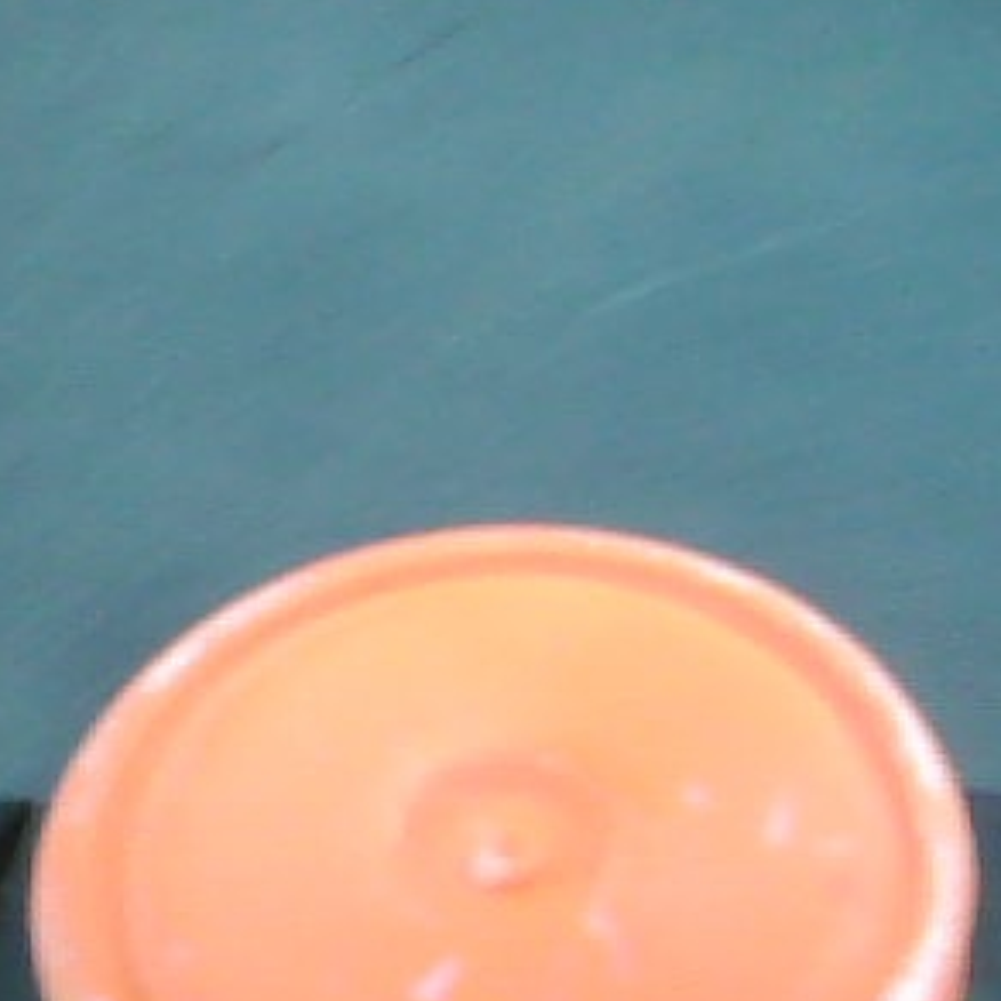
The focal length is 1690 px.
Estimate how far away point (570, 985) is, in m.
0.081
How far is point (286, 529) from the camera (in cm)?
32.0
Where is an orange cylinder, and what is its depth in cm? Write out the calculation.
Position in the image: (509, 886)
Edges: (35, 923), (968, 923)
Size in pixels = 968 − 35 = 933 px
Physical size ≈ 4.6 cm
Depth = focal length × physical size ÷ size in pixels = 1690 × 4.6 ÷ 933 = 8.3 cm
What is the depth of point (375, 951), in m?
0.083
